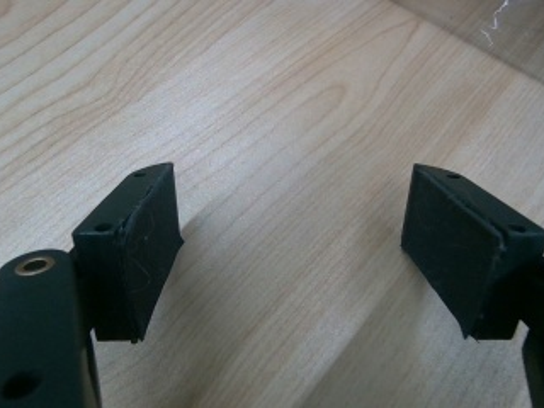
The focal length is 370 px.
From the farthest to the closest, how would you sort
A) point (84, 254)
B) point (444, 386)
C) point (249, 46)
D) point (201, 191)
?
point (249, 46) → point (201, 191) → point (444, 386) → point (84, 254)

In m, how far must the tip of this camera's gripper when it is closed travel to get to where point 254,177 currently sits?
0.012

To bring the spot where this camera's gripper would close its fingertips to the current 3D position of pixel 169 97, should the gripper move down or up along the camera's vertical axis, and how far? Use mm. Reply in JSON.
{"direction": "up", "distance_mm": 32}

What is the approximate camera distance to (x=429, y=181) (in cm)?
8.3

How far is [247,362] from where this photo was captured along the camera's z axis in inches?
3.59

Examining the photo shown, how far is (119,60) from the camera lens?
0.132m

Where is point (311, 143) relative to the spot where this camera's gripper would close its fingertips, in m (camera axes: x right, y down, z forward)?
(0.009, -0.015, 0.011)

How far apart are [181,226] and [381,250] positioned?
0.189 ft

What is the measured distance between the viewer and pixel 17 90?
12.6 cm

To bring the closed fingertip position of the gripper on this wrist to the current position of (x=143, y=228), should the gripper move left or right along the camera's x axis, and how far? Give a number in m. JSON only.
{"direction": "left", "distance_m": 0.030}

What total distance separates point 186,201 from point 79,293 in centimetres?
5.0

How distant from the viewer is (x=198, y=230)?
0.106 meters

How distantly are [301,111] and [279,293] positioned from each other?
61 millimetres

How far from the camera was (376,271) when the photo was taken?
102mm

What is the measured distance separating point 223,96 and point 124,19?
0.055 meters

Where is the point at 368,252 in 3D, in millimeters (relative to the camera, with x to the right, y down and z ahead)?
(27, 14, 104)

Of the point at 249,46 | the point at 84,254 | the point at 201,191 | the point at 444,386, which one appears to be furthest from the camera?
the point at 249,46

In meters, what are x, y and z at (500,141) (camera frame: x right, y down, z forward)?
(0.076, -0.021, 0.121)

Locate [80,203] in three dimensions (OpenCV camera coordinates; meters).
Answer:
(-0.057, 0.000, 0.108)

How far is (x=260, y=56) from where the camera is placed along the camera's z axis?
0.135 m

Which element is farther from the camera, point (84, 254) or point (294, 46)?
point (294, 46)

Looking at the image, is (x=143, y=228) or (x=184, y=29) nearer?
(x=143, y=228)

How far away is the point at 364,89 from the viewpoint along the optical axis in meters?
0.129

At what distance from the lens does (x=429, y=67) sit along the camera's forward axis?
0.135 metres

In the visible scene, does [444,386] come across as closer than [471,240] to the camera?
No

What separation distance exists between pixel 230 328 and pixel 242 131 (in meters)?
0.061
